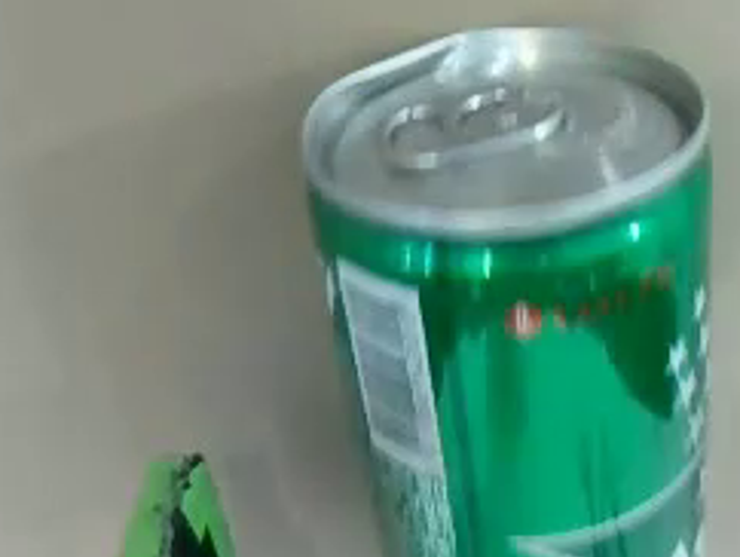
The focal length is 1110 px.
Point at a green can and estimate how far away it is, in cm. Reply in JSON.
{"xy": [512, 179], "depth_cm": 12.8}
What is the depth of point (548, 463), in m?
0.13
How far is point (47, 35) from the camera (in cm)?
14.3
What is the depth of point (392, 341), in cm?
12.9
